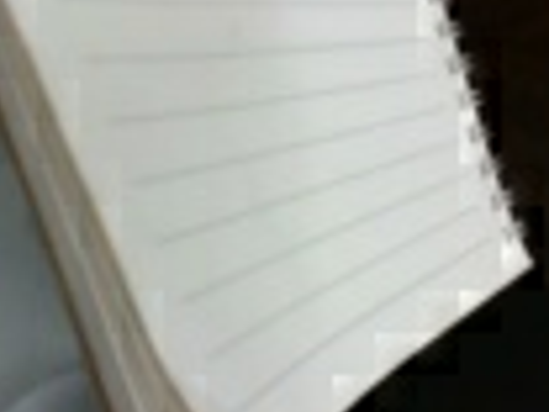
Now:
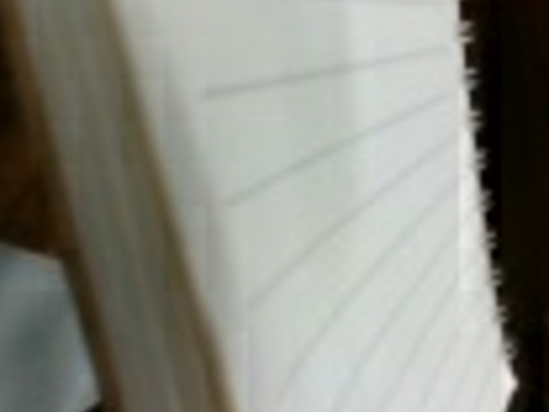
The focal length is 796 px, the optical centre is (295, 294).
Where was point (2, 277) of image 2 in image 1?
hidden
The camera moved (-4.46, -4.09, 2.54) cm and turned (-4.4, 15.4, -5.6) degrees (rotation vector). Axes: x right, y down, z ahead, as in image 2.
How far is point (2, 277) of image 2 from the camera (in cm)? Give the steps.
Match in image 1: hidden, so can't triangulate
Depth by eye ≈ 35.4 cm
